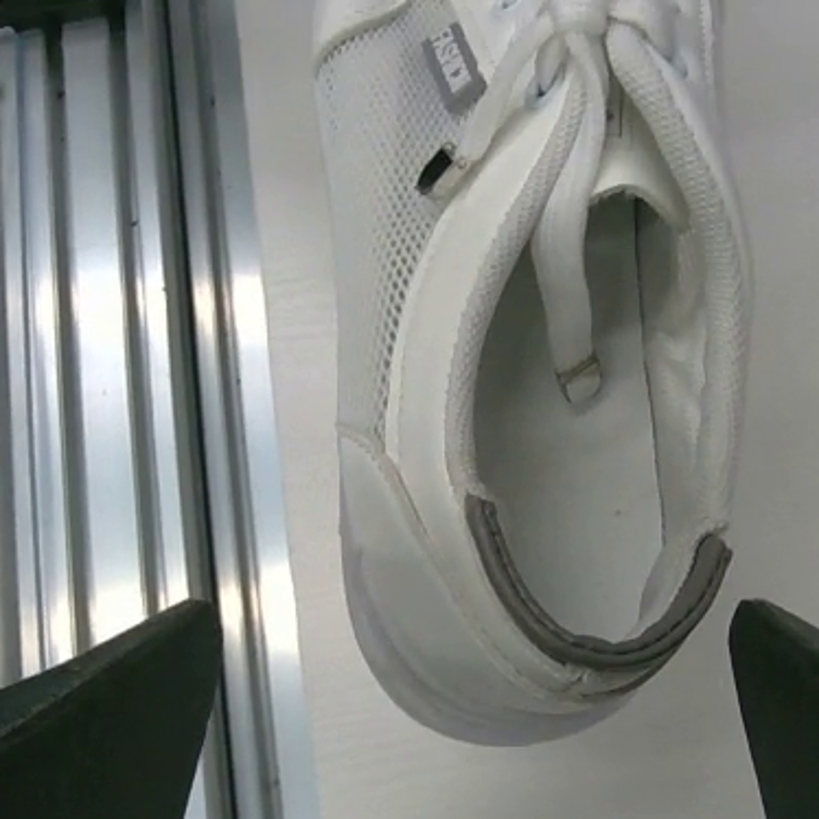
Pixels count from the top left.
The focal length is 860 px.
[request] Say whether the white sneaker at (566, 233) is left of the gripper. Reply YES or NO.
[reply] NO
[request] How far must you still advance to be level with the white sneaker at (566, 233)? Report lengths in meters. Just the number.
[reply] 0.042
